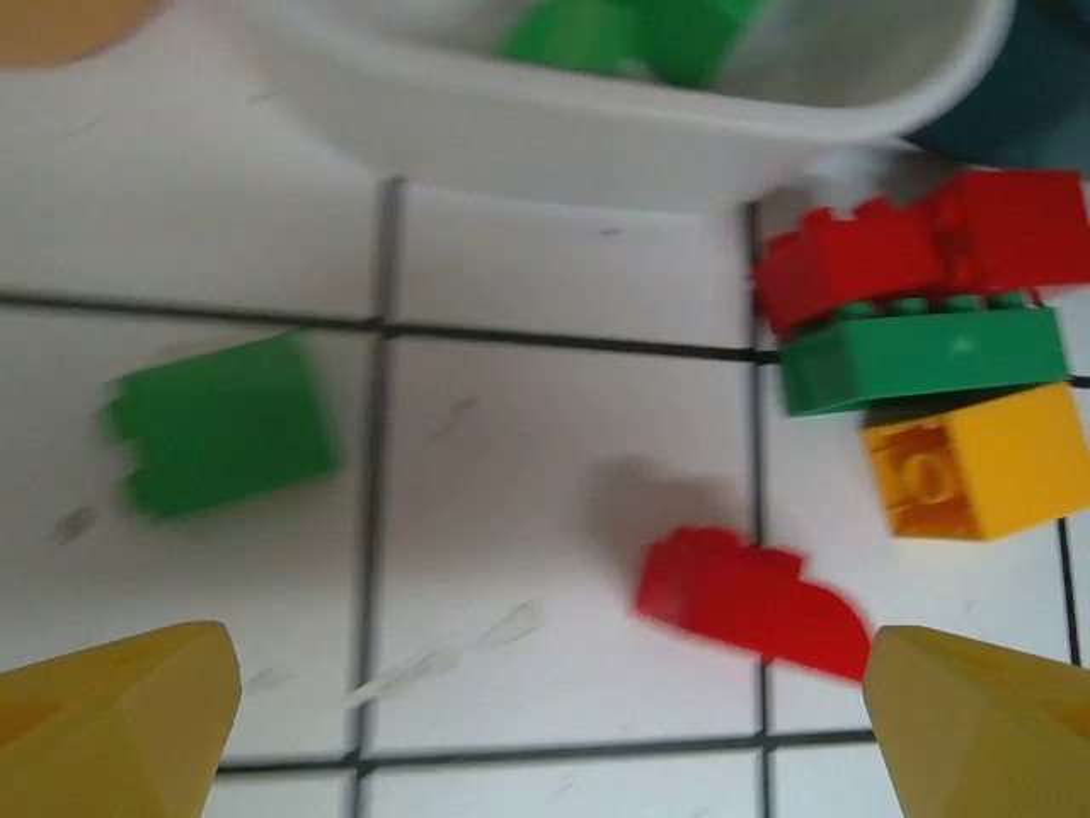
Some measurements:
### Moving the center of a region of interest from the lone red brick located at <750, 602> over to the loose green brick located at <222, 423>, is the horizontal move to the right or left?
A. left B. right
A

### Which way should the gripper drift, left or right, to bump into the loose green brick located at <222, 423>?
A. left B. right
A

### To bring the lone red brick located at <750, 602> to the middle of the view, should the image content be dragged right or left?
A. left B. right
A

### Sorting the loose green brick located at <222, 423> and the lone red brick located at <750, 602> by pixel row counted from the top, largest first, which ends up first in the list: the lone red brick located at <750, 602> or the loose green brick located at <222, 423>?
A. the lone red brick B. the loose green brick
A

